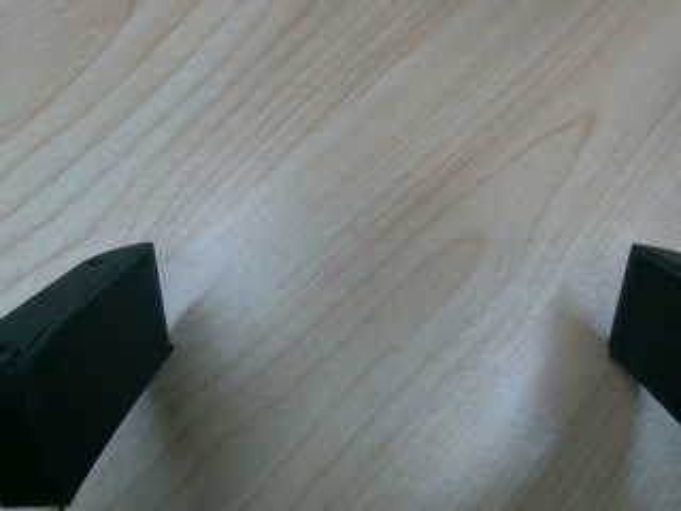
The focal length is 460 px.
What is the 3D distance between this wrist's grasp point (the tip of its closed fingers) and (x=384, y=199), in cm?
2.1

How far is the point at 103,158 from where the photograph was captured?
0.12m

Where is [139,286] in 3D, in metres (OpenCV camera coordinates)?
(-0.034, 0.005, 0.078)

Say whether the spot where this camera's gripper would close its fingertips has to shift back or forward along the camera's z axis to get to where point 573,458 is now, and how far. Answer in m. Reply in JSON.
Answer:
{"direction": "back", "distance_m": 0.023}

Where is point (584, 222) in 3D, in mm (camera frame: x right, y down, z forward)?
(59, -8, 110)

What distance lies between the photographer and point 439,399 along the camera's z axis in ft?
0.31

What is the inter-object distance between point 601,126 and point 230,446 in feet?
0.40

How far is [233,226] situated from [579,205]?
0.09m

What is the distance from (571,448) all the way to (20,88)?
6.54 inches

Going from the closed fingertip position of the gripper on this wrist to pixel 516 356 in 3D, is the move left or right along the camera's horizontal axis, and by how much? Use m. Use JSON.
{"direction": "right", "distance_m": 0.026}

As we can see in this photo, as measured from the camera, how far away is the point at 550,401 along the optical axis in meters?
0.09

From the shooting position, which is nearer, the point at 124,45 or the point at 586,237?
the point at 586,237

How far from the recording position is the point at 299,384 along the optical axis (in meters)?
0.10

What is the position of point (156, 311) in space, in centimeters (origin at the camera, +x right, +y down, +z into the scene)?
(-3.3, 1.0, 8.3)

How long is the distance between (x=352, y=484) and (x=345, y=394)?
17 mm

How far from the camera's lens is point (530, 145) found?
0.12 m

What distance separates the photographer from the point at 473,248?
108 millimetres

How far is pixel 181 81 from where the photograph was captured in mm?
130

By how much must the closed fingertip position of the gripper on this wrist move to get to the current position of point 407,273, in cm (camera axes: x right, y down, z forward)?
(0.4, -0.3, -0.7)

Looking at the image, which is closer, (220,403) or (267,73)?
(220,403)

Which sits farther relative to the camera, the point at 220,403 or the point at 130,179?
the point at 130,179

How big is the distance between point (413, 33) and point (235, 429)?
0.387 feet

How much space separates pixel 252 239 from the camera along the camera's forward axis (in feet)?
0.36

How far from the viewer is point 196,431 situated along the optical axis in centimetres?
9.4

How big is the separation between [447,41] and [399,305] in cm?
8.2
